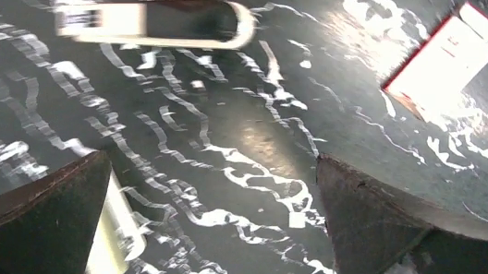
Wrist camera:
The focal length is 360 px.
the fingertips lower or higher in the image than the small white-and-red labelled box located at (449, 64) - Lower.
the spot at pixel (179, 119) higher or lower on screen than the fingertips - Higher.
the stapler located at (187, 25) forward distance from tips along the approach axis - 11.9 cm.
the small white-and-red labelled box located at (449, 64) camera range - 25.7 cm.
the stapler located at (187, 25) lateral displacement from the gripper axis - Left by 1.7 cm.
